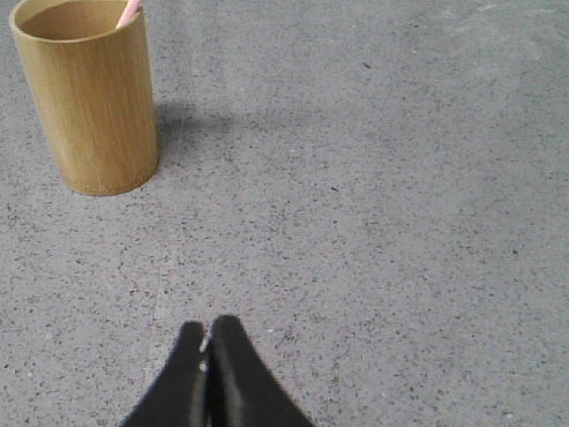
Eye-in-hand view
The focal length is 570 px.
(1) Please report the left/right offset of the bamboo holder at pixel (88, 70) from the gripper. Report lengths in cm.
Solution: 7.8 cm to the left
(2) Please estimate how far the bamboo holder lies ahead of the gripper tips along its pointing axis. Report lengths in cm.
Solution: about 25.3 cm
(3) Tell me the up/down offset of the bamboo holder relative to the end effector's line of sight in the wrist image. Report lengths in cm.
Solution: 2.7 cm up
